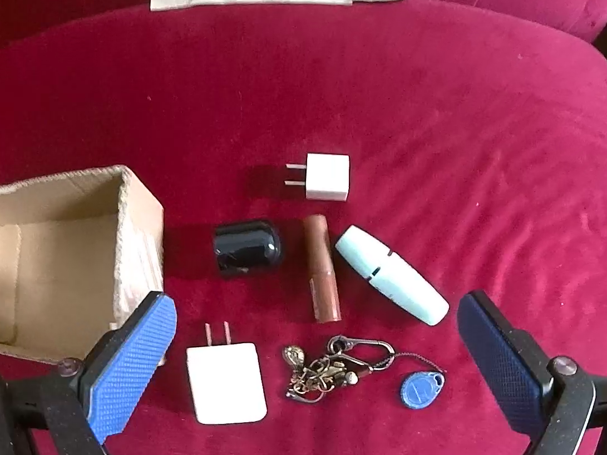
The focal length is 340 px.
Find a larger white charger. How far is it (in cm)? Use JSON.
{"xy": [227, 382], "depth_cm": 17.9}
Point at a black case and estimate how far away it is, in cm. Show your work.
Location: (246, 248)
Edge pixels: (214, 252), (280, 239)
Size in the image = √((280 − 214)² + (252 − 239)²) = 67 px
Real size ≈ 4.2 cm
Distance = focal length × real size ÷ size in the image = 340 × 4.2 ÷ 67 = 21.3 cm
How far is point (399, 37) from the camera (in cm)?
32.6
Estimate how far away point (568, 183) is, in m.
0.273
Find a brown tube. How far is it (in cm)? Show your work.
Location: (322, 268)
Edge pixels: (314, 215), (328, 322)
Size in the image = √((328 − 314)² + (322 − 215)²) = 108 px
Real size ≈ 7.2 cm
Distance = focal length × real size ÷ size in the image = 340 × 7.2 ÷ 108 = 22.7 cm
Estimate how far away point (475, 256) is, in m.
0.243
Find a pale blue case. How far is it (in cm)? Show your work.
Location: (389, 272)
Edge pixels: (379, 292), (405, 261)
Size in the image = √((405 − 379)² + (292 − 261)²) = 40 px
Real size ≈ 2.6 cm
Distance = focal length × real size ÷ size in the image = 340 × 2.6 ÷ 40 = 22.1 cm
